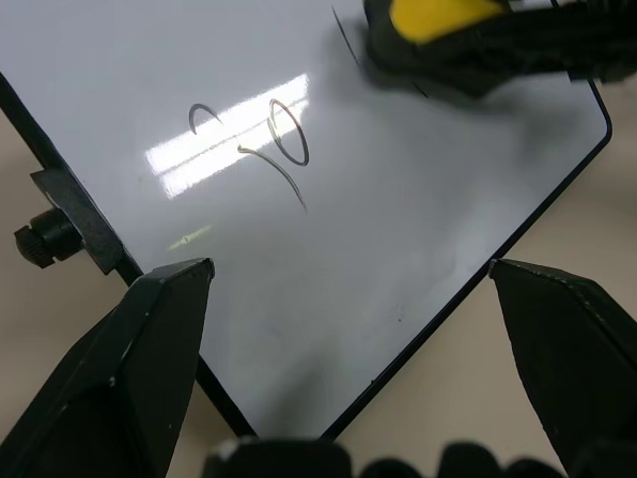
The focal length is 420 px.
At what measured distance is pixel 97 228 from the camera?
0.124m

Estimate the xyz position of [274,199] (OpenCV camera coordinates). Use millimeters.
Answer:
(-16, -15, 155)

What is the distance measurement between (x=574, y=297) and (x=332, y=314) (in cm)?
9.8

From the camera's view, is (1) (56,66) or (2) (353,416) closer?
(1) (56,66)

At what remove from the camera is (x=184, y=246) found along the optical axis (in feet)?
0.455

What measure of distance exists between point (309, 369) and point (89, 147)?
0.105m

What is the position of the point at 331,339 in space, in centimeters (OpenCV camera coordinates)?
(0.5, 3.8, 16.1)

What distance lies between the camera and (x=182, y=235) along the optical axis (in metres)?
0.139

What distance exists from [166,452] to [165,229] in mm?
79

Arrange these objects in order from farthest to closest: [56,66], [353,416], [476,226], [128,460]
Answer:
[476,226] → [353,416] → [56,66] → [128,460]

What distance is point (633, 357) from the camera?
0.062m

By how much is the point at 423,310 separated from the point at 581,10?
0.416 feet

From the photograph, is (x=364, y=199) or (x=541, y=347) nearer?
(x=541, y=347)

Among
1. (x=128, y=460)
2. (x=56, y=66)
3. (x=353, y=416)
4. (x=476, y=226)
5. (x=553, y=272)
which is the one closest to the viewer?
(x=128, y=460)

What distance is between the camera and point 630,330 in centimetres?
6.6

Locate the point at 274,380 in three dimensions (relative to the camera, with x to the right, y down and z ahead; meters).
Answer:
(-0.016, 0.050, 0.148)

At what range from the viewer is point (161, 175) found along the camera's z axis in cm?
13.8

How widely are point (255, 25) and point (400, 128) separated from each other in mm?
74

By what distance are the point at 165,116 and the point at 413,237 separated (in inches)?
4.34

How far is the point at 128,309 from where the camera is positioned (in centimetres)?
7.0

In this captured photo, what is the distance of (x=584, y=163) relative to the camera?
253 millimetres

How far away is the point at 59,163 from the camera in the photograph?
0.410ft
